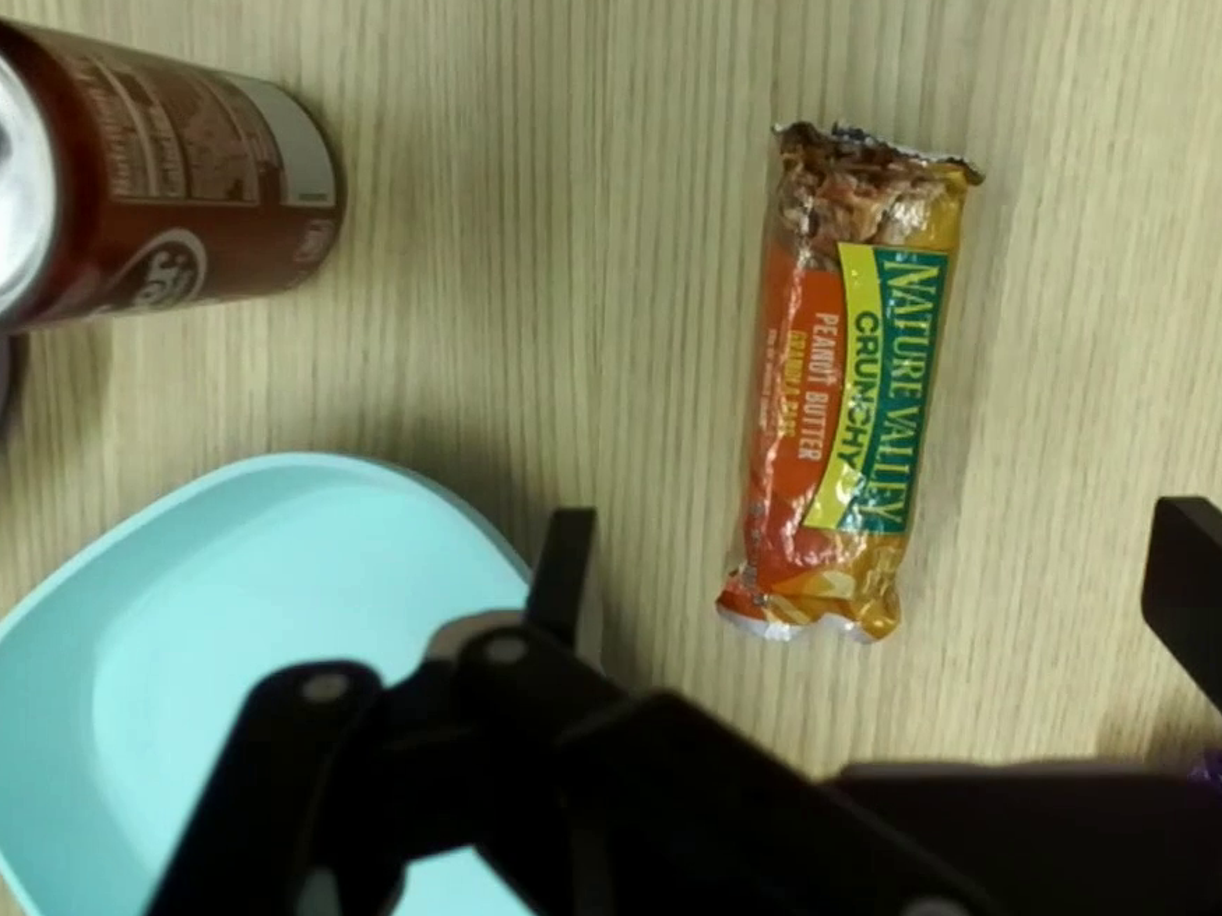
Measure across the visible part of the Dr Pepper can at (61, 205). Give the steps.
True span ≈ 5.1 cm
Opposite edges: (61, 32), (61, 321)
Apparent span = 321 - 32 = 289 px
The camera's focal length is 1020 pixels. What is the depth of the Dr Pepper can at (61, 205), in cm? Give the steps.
Depth = focal length × true span / apparent span = 1020 × 5.1 / 289 = 18.0 cm
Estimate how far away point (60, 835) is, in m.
0.303
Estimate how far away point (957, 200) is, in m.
0.227
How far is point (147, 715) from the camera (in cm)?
30.7
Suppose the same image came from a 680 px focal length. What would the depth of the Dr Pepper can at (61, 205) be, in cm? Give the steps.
Depth = focal length × true span / apparent span = 680 × 5.1 / 289 = 12.0 cm
